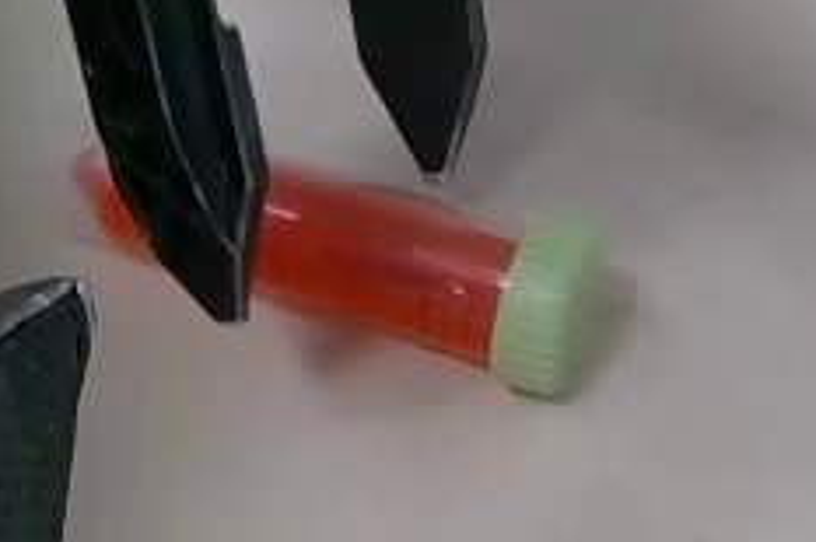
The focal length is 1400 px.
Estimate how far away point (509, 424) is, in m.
0.26
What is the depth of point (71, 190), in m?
0.30
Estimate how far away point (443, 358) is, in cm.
26.7
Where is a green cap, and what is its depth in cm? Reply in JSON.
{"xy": [541, 340], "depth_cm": 24.9}
